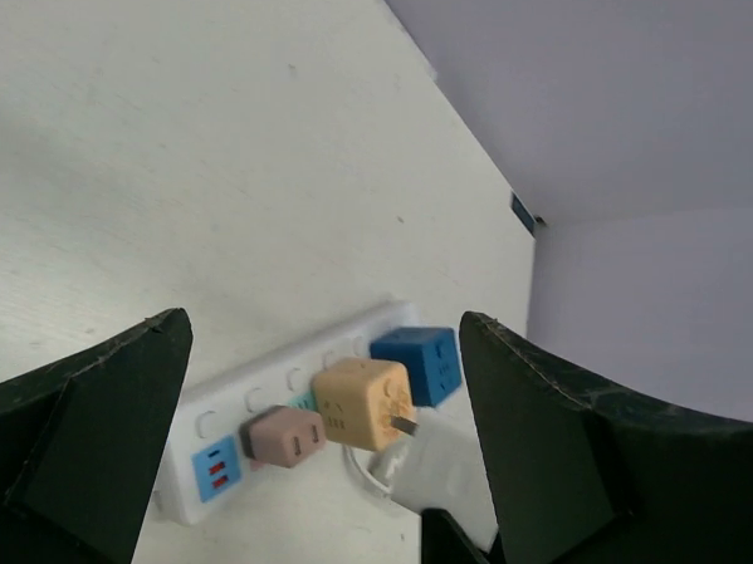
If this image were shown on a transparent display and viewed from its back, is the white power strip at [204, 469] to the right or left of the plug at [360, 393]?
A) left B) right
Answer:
B
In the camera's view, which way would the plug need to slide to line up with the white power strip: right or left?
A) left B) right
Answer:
A
